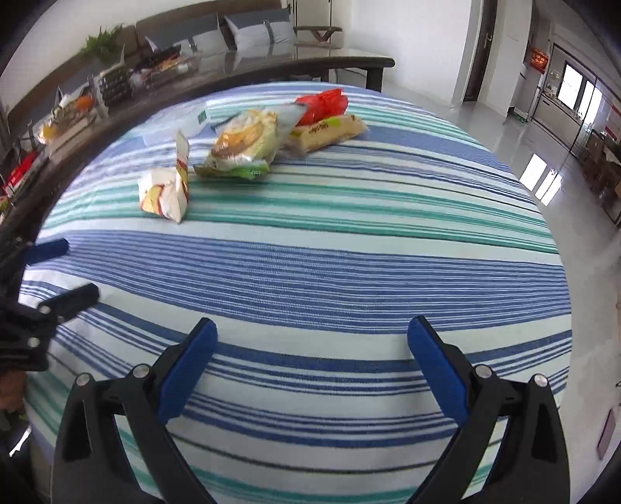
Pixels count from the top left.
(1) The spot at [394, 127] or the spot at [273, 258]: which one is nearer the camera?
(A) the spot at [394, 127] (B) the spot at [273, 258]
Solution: (B)
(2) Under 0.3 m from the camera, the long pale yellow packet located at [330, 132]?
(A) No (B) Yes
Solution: (B)
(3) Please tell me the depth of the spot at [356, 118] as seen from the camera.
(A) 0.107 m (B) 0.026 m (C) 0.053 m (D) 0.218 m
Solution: (D)
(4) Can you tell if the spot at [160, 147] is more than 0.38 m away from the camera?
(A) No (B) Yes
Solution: (A)
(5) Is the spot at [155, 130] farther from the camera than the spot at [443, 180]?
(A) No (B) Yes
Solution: (B)
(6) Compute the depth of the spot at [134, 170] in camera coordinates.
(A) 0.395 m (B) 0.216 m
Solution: (B)
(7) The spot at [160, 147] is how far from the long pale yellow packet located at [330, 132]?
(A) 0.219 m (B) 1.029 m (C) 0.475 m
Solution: (A)
